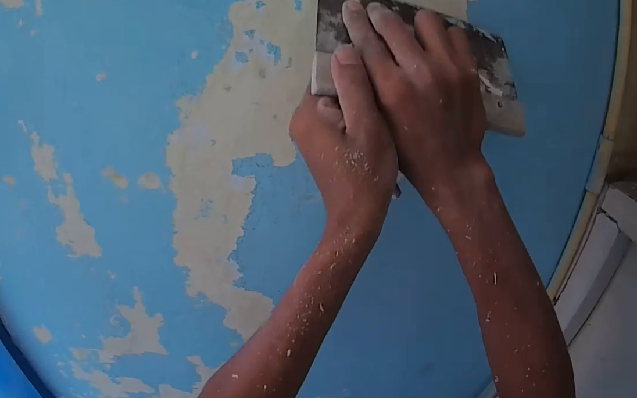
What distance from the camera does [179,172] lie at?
316mm

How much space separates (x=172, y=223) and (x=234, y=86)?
153 millimetres

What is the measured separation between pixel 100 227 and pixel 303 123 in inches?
9.77

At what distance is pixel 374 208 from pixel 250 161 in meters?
0.14

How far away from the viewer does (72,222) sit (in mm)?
312

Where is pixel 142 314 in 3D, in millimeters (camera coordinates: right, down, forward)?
(-214, 151, 395)

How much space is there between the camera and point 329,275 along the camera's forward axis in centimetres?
25.3

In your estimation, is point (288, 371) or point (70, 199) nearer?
point (288, 371)

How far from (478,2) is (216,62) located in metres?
0.27

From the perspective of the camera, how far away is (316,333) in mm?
274

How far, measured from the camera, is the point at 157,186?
0.32 meters

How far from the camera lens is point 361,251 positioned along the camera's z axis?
0.26 metres

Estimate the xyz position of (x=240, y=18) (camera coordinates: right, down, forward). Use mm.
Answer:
(-61, -149, 263)

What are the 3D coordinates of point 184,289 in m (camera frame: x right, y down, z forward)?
(-0.152, 0.107, 0.386)

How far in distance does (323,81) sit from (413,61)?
0.207 ft

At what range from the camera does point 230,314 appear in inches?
16.38

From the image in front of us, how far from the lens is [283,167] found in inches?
13.37

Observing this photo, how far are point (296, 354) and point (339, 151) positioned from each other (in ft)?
0.52

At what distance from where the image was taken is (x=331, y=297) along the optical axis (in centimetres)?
26.1
